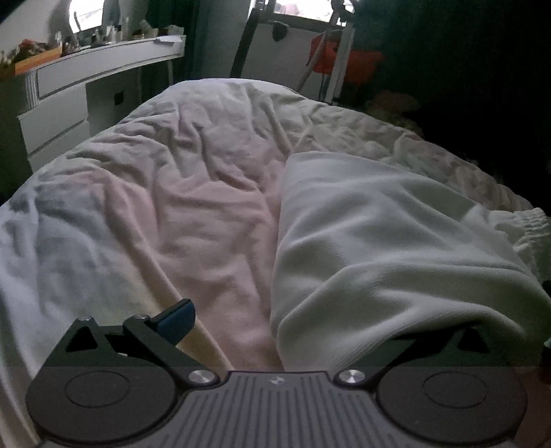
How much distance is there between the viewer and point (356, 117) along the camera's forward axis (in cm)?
52.1

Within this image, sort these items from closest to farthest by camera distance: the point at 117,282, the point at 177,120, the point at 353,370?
the point at 353,370
the point at 117,282
the point at 177,120

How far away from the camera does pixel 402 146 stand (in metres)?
0.488

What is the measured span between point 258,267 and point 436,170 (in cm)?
45.6

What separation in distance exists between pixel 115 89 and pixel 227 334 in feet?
6.510

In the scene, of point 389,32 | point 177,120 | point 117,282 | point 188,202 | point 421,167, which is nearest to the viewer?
point 117,282

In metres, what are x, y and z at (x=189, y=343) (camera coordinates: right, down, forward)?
(-0.061, 0.070, 0.154)

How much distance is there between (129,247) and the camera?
0.620 ft

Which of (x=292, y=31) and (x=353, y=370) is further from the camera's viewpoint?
(x=292, y=31)

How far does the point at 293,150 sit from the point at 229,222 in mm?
194

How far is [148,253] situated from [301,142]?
0.966 ft

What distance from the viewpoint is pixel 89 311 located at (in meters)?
0.144

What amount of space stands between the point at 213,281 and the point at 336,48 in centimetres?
121.6

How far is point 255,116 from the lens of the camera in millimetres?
406

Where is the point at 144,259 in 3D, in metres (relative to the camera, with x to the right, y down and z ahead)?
(-0.110, 0.017, 0.186)

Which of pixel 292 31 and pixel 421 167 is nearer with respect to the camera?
pixel 421 167

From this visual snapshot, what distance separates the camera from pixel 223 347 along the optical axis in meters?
0.159

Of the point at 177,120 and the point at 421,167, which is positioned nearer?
the point at 177,120

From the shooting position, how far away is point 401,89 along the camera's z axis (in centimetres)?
127.5

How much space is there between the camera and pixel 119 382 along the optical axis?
4.9 cm

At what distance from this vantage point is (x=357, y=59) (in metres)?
0.989

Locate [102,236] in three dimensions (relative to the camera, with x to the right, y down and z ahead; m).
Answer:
(-0.159, -0.001, 0.189)

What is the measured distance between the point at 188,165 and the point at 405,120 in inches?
51.02
